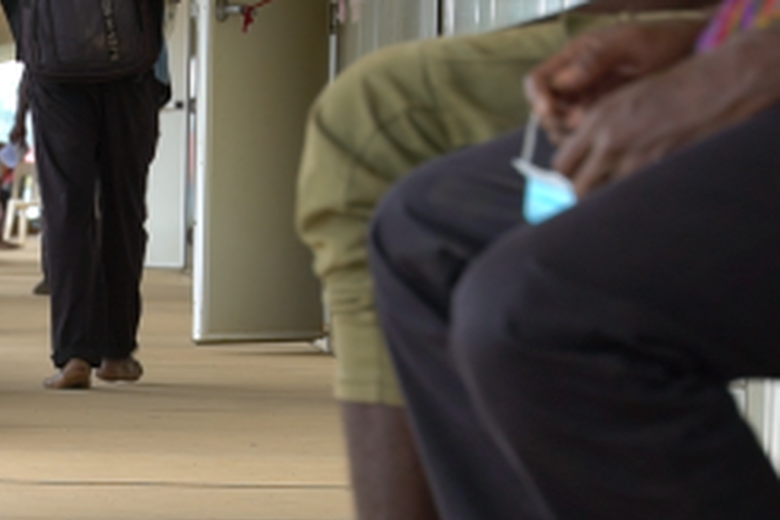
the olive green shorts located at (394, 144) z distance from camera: 232.2 cm.
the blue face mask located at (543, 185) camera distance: 206.7 cm.
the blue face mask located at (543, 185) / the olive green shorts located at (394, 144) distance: 27.7 cm.
